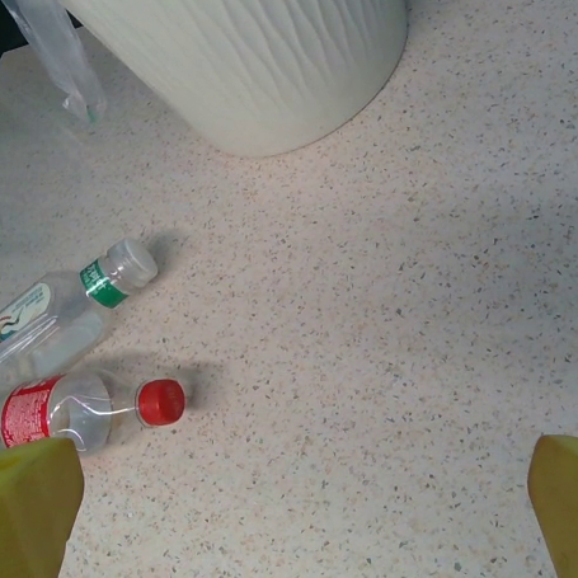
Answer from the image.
The red cap sits 9.8in from the gripper's fingertips.
The white-capped bottle at (53, 324) sits 13.8in from the gripper's fingertips.
